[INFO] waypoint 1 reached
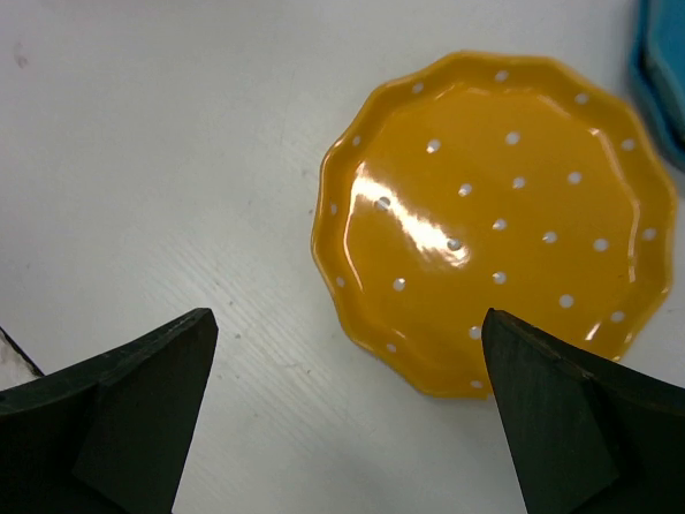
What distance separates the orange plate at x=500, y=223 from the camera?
The orange plate at x=500, y=223 sits about 26 centimeters away.
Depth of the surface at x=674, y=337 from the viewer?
Somewhere near 25 centimeters.
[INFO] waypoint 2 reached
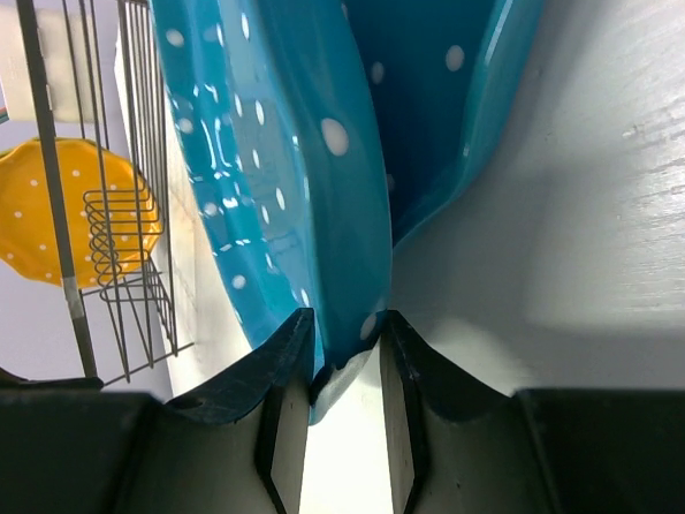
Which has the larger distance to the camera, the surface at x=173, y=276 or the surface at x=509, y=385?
The surface at x=173, y=276 is the more distant one.
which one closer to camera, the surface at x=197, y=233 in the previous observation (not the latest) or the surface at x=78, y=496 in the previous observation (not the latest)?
The surface at x=78, y=496 in the previous observation (not the latest) is nearer the lens.
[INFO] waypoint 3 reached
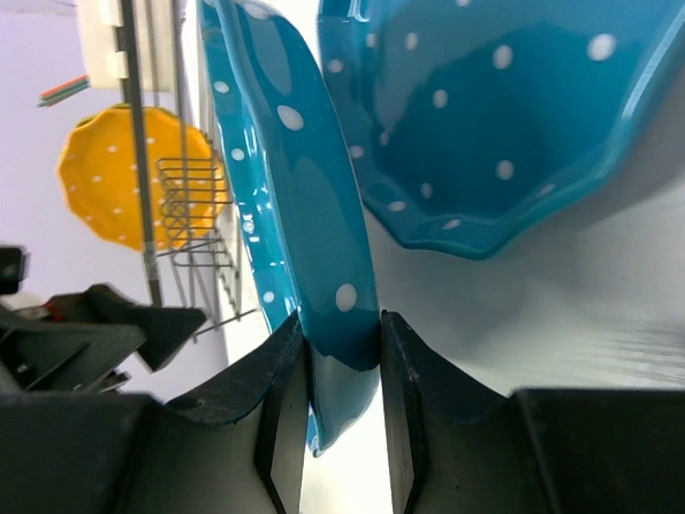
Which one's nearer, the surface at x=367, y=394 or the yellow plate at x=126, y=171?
Going with the surface at x=367, y=394.
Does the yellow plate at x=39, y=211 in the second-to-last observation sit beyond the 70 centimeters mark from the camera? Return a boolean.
False
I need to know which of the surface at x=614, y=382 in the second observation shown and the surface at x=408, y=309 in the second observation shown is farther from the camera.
That would be the surface at x=408, y=309 in the second observation shown.
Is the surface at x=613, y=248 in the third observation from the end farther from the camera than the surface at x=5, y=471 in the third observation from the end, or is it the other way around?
I think the surface at x=613, y=248 in the third observation from the end.
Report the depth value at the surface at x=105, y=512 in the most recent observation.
It's about 3 centimeters away.
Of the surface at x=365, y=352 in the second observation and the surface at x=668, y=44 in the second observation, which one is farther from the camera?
The surface at x=365, y=352 in the second observation is further.
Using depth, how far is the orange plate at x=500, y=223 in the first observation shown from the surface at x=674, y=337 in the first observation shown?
Around 12 centimeters.
